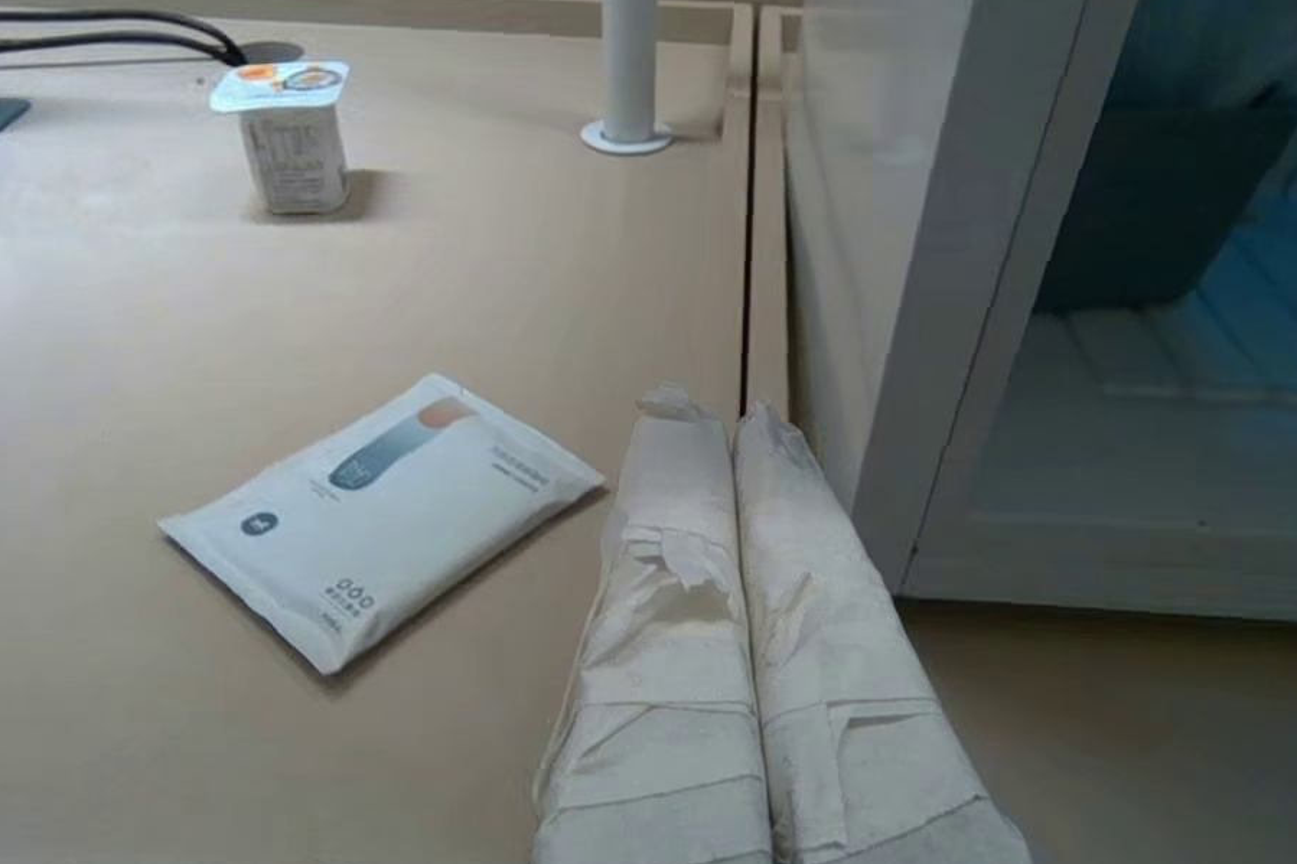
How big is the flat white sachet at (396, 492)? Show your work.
Physical span ≈ 12.1 cm
Opposite edges: (242, 602), (506, 414)
Apparent span = sqrt((506 - 242)^2 + (602 - 414)^2) = 324 px
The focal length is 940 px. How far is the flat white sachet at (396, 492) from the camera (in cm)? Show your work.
Depth = focal length * physical span / apparent span = 940 * 12.1 / 324 = 35.1 cm
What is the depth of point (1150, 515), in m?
0.27
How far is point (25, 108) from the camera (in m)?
0.60
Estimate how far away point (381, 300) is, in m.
0.44
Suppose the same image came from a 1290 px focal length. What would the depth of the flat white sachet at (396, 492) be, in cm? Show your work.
Depth = focal length * physical span / apparent span = 1290 * 12.1 / 324 = 48.2 cm
